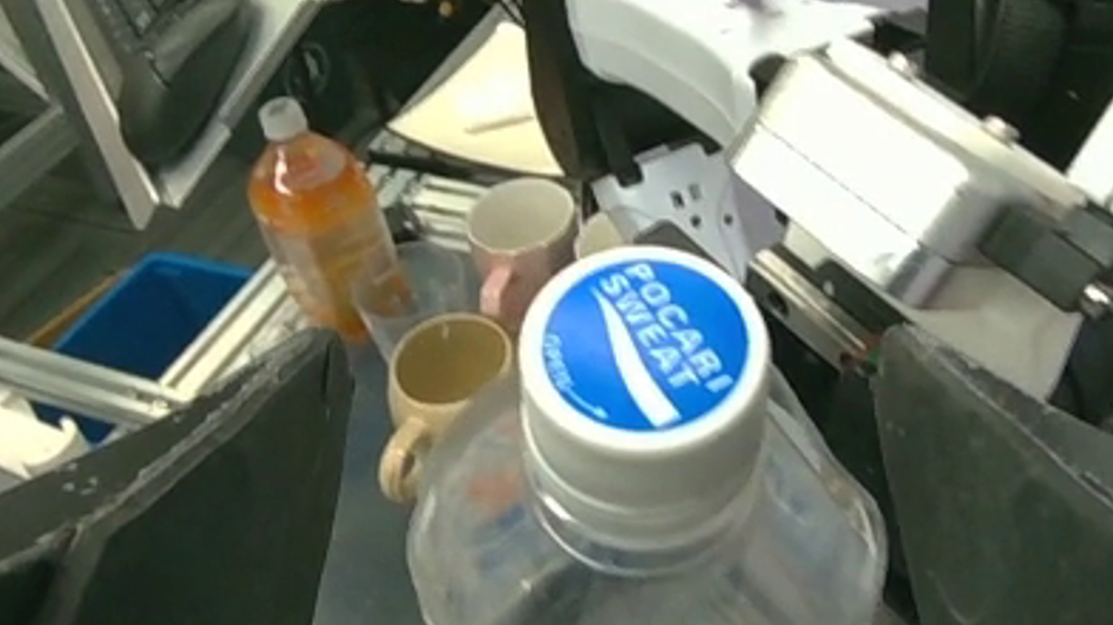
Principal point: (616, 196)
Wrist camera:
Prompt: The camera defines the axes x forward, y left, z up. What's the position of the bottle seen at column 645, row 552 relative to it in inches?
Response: 5.3, -0.1, -1.7

